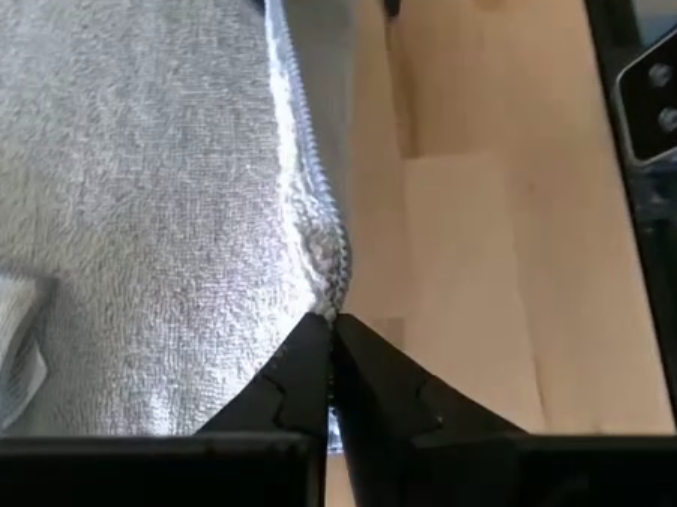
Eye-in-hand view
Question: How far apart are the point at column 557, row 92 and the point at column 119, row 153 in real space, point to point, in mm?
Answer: 203 millimetres

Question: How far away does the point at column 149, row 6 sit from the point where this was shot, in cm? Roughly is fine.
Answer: 22 centimetres

